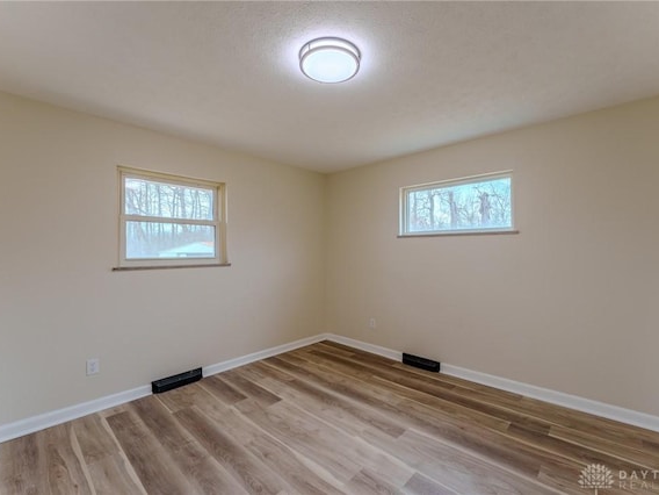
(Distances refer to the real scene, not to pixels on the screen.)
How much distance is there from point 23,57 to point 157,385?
100 inches

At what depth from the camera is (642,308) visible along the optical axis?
2.21 metres

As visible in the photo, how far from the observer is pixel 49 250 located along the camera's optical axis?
2.37 meters

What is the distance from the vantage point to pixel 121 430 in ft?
7.43

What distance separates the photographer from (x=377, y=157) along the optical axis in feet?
12.2

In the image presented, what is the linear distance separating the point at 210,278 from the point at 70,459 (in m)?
1.72

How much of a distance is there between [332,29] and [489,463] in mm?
2618

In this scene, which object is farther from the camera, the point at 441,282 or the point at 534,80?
the point at 441,282

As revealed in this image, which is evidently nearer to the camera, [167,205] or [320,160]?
[167,205]

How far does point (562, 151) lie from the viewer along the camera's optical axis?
2554mm

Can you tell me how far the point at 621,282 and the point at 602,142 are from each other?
1094 millimetres

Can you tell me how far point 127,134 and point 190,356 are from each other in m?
2.16

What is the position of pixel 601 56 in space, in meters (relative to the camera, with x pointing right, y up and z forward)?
(1.56, 1.09, 1.73)

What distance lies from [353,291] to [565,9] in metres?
3.37

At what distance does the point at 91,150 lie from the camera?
2567 millimetres

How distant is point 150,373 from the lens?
9.41 feet

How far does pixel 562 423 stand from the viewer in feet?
7.42

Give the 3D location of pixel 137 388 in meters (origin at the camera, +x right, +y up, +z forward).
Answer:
(-1.69, -1.24, 2.77)

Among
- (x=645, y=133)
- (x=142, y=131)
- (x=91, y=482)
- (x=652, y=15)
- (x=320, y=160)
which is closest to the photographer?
(x=652, y=15)

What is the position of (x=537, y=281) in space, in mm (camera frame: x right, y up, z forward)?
(1838, -301, 2685)

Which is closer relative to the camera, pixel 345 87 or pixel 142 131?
pixel 345 87

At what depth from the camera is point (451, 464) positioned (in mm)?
1868

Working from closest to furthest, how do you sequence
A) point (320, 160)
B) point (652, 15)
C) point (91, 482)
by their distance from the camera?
point (652, 15) < point (91, 482) < point (320, 160)
